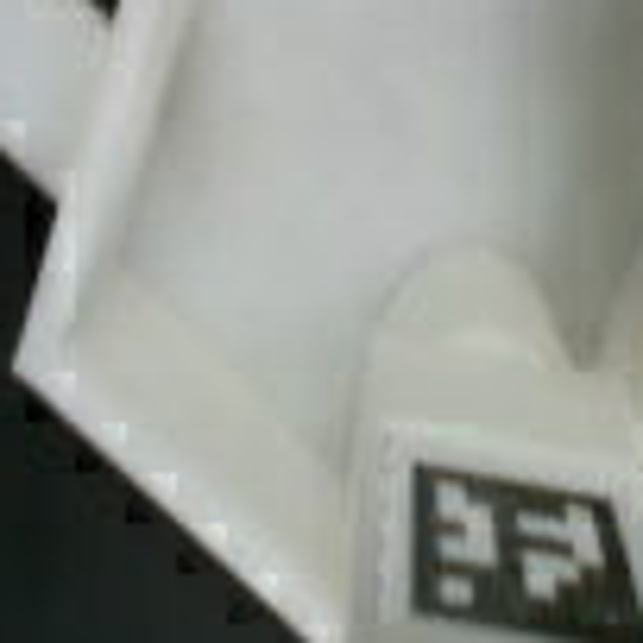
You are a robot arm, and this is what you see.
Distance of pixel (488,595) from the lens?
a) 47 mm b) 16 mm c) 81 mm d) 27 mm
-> c
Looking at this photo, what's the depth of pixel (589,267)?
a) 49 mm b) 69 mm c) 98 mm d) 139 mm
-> d
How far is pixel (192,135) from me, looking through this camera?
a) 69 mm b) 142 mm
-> b
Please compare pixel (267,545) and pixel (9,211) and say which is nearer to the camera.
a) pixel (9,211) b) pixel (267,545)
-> b
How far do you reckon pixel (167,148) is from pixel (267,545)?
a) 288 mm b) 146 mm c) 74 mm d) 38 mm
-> d
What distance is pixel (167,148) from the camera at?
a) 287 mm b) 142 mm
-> b
